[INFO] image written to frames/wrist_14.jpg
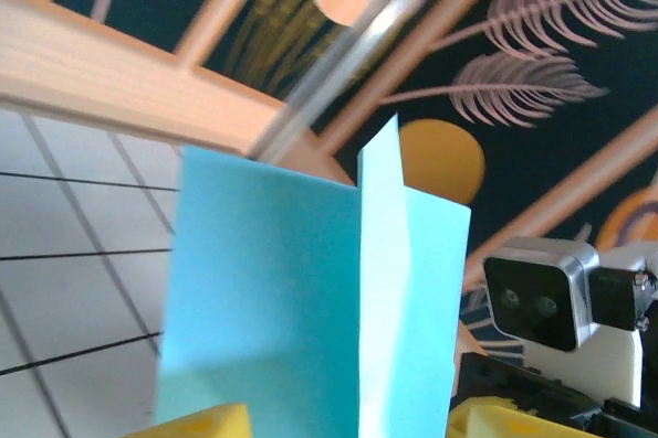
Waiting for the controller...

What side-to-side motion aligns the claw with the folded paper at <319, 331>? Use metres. Left by 0.010 metres.
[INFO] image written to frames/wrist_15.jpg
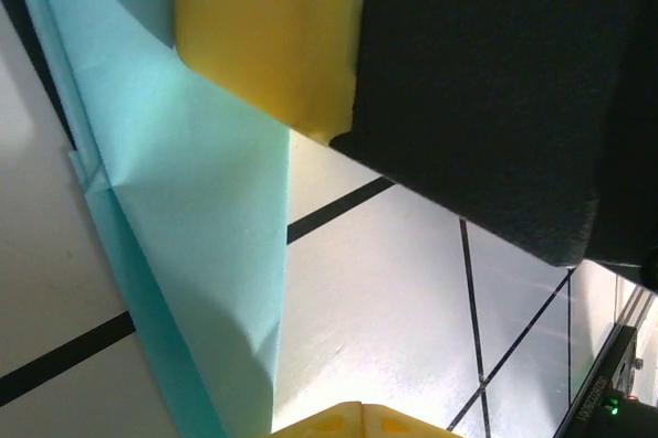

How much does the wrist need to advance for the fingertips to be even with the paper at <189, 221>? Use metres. 0.005 metres.
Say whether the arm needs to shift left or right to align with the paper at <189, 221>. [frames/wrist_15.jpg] Left.
